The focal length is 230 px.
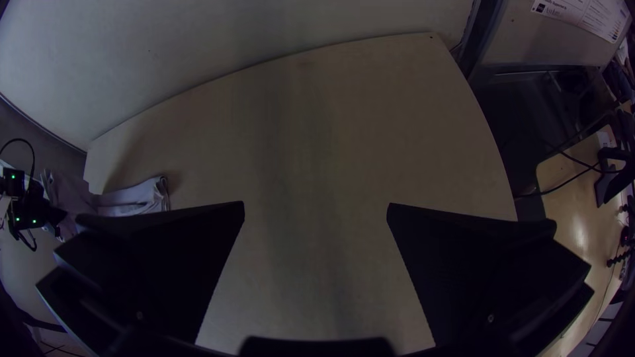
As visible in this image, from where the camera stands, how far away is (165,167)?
16.25 inches

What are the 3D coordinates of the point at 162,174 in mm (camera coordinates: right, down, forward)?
(-332, 52, 408)

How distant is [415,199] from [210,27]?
482 millimetres

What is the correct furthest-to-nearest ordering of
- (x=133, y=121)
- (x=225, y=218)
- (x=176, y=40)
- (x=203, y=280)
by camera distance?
(x=133, y=121) > (x=176, y=40) > (x=225, y=218) > (x=203, y=280)

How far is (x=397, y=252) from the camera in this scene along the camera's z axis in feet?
0.943

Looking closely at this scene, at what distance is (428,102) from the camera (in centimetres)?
36.0

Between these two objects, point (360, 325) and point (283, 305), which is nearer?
point (360, 325)

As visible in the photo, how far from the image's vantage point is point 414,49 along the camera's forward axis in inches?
16.06

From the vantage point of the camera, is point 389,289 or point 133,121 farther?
point 133,121

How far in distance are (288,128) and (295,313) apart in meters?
0.305

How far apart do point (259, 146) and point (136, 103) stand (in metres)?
0.457

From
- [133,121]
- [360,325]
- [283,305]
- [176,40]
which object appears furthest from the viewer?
[133,121]

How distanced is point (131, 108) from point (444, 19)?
87.9 centimetres

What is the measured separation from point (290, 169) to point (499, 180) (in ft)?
1.170

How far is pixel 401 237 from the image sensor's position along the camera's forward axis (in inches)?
3.53

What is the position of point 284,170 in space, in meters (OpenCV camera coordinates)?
(-0.052, 0.032, 0.364)

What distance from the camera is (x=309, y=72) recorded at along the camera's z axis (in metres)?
0.429

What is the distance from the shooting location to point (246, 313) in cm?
28.5

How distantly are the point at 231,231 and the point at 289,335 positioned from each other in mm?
301

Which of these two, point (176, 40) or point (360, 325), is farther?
point (176, 40)

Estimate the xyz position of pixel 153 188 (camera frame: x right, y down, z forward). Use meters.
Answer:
(-0.345, 0.079, 0.389)

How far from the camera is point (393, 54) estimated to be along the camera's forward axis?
411 millimetres

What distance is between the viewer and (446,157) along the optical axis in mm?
322
